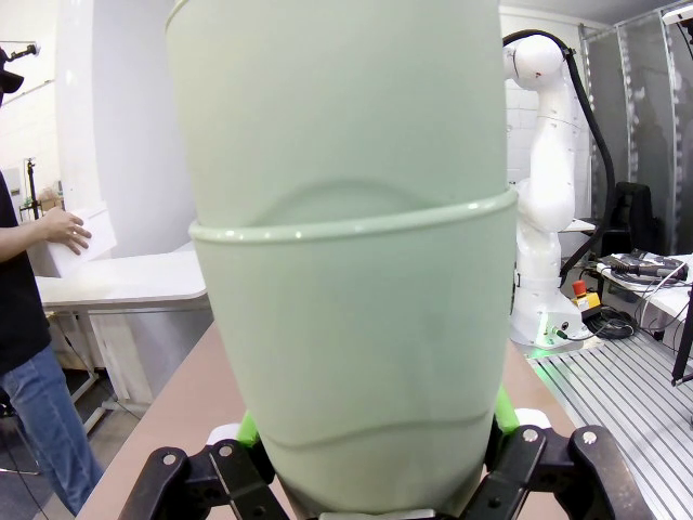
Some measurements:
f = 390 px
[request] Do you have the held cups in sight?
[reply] yes
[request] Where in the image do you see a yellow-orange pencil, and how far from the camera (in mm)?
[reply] This image doesn't seem to have a yellow-orange pencil in it.
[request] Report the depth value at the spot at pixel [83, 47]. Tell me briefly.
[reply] 1380 mm from the camera.
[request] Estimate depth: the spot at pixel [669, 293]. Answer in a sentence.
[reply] It's 828 mm away.
